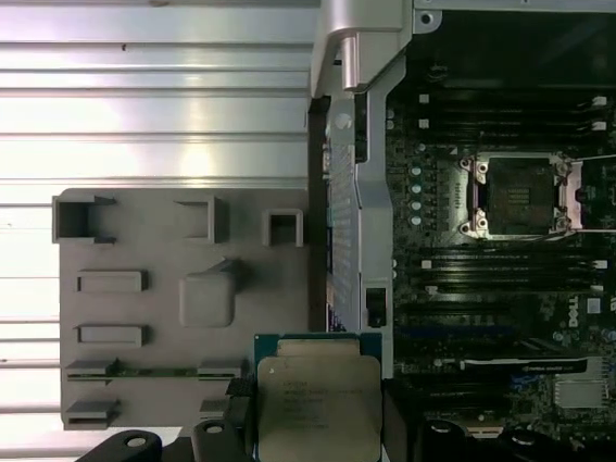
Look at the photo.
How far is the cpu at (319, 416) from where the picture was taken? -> roughly 0.144 m
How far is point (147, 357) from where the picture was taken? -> roughly 0.368 m
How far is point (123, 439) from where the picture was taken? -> roughly 0.097 m
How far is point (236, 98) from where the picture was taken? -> roughly 0.376 m
